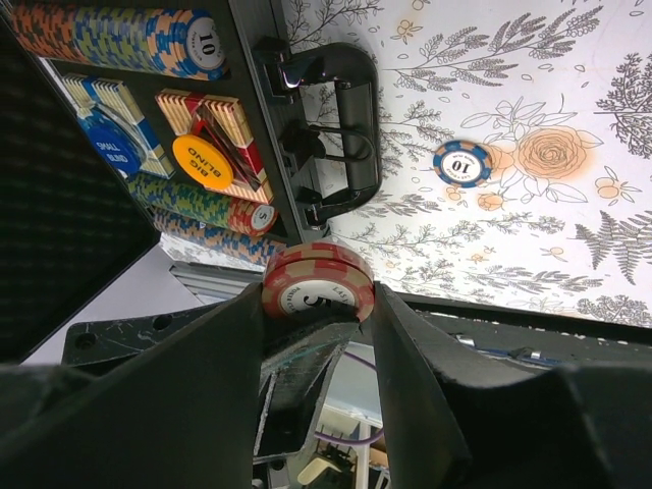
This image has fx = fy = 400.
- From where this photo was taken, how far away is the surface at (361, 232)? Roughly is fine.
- About 40 cm
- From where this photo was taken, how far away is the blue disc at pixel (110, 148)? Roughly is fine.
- About 33 cm
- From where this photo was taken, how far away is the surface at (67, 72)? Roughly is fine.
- About 31 cm
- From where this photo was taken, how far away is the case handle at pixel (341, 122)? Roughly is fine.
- About 27 cm
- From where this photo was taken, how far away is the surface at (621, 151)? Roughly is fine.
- About 22 cm
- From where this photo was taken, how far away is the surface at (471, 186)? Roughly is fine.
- About 29 cm
